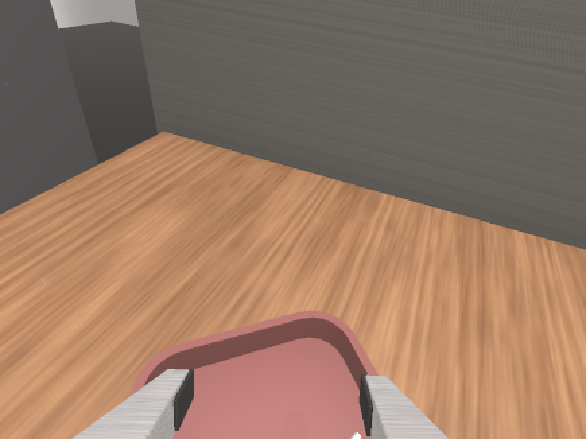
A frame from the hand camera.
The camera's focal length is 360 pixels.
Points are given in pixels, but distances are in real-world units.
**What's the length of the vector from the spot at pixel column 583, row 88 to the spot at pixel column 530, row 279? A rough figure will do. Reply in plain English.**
7 inches

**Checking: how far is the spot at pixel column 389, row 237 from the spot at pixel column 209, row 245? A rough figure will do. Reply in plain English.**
Somewhere around 7 inches.

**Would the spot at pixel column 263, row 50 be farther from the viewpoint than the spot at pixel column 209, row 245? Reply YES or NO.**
YES

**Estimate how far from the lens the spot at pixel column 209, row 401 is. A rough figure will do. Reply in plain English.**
Around 9 inches.

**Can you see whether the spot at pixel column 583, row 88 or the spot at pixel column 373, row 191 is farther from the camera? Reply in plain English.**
That's the spot at pixel column 373, row 191.

